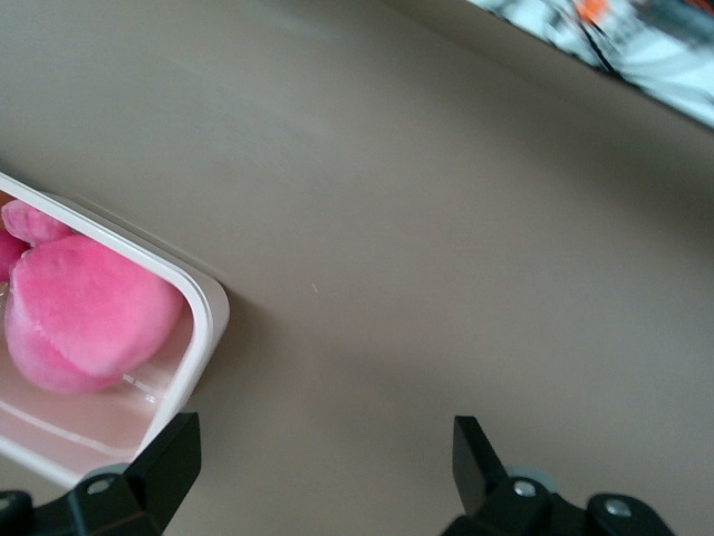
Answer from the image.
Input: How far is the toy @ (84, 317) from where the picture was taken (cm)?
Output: 43.6 cm
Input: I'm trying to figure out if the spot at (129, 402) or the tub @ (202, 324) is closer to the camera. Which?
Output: the tub @ (202, 324)
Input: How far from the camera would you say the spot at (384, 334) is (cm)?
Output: 53.4 cm
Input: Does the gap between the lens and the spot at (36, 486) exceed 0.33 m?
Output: yes
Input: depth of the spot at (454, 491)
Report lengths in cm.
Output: 53.8 cm
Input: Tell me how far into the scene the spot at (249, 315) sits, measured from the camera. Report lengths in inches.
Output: 21.2 in
